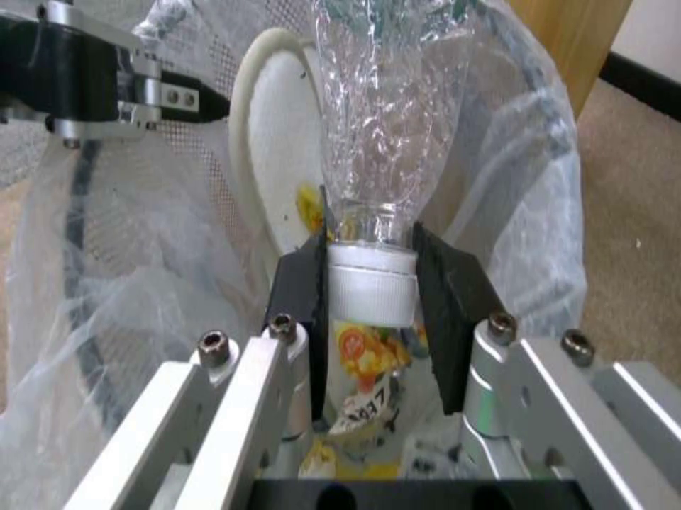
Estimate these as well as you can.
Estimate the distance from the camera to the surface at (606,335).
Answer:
0.483 m
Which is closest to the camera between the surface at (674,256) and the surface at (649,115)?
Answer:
The surface at (674,256)
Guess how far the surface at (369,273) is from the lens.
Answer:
0.118 m
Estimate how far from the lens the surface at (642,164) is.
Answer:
0.660 m
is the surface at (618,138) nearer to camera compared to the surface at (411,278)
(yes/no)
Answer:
No
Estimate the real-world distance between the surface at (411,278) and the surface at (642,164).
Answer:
0.790 m
